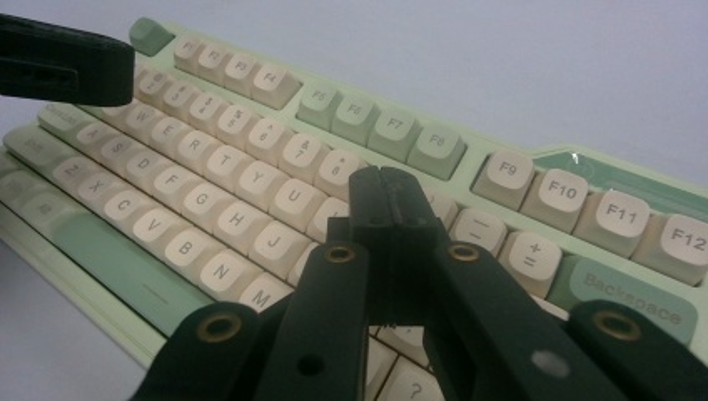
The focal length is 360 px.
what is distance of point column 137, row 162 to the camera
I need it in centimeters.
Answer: It's 16.0 centimetres away.
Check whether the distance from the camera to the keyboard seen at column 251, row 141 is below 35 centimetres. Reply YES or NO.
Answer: YES
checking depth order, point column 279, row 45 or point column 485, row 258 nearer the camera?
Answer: It's point column 485, row 258.
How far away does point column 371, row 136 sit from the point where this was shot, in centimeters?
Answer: Around 15.0 centimetres.
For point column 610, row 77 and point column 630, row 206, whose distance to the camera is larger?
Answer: Point column 610, row 77 is farther.
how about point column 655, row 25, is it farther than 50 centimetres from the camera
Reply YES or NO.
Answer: NO
